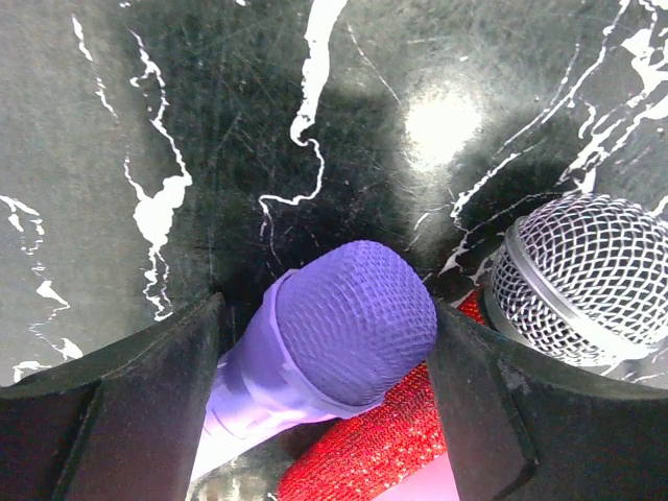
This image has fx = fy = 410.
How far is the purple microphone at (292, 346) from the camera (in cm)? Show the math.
Real span ≈ 4.2 cm
Edges: (266, 290), (327, 419)
Span in pixels = √((327 − 266)² + (419 − 290)²) = 143 px
Distance = focal length × real span ÷ span in pixels = 410 × 4.2 ÷ 143 = 12.0 cm
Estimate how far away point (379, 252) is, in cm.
12.1
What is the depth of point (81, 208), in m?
0.118
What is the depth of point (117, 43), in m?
0.091
